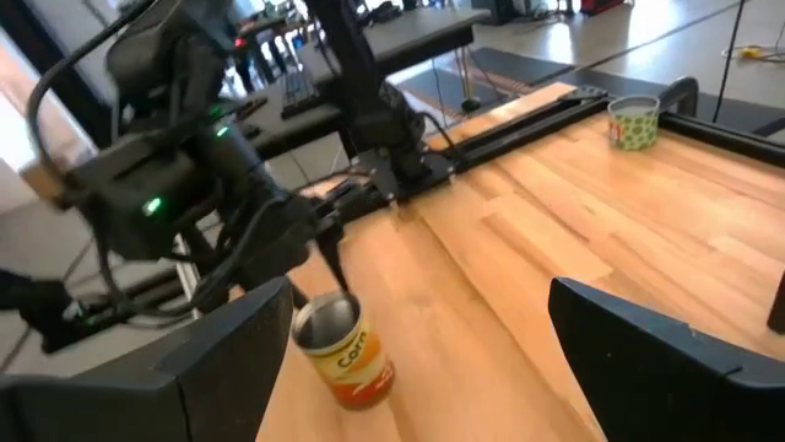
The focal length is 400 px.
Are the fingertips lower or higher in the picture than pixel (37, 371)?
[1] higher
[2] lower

[1] higher

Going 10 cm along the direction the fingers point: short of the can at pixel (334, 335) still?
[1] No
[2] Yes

[2] Yes

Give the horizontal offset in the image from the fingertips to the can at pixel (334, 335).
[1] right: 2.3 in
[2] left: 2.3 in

[2] left: 2.3 in

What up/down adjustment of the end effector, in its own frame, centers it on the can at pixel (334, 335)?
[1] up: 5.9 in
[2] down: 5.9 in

[2] down: 5.9 in

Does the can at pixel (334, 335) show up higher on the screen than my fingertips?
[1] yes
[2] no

[2] no

